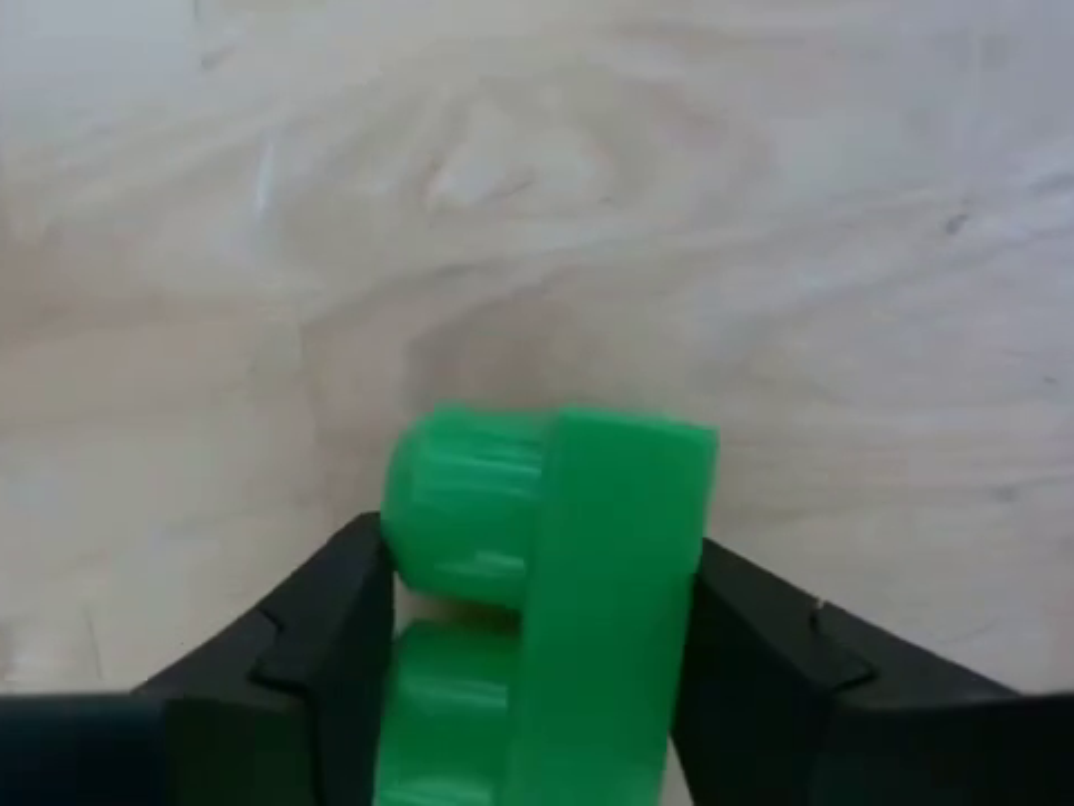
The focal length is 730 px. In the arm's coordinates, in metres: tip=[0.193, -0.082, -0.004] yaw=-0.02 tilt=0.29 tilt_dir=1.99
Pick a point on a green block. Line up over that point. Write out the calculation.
Green block: at (549, 585)
Spot straight below the gripper: (507, 536)
Error right in the picture ≈ 0.006 m
Error up in the picture ≈ -0.001 m
Picture right, in the arm's axes = (cos(yaw), sin(yaw)) = (cos(-0.02), sin(-0.02)) = (1.000, -0.020)
Picture up, in the arm's axes = (-sin(yaw), cos(yaw)) = (0.020, 1.000)
Move = error right * picture right + error up * picture up = 0.006 * (1.000, -0.020) + (-0.001) * (0.020, 1.000) = (0.006, -0.001) m
New position = tip + move = (0.193, -0.082) + (0.006, -0.001) = (0.199, -0.083) m
Length of the move = sqrt(0.006^2 + (-0.001)^2) = 0.006 m
Already lined up (within 0.02 m)? 0.006 < 0.02, so yes
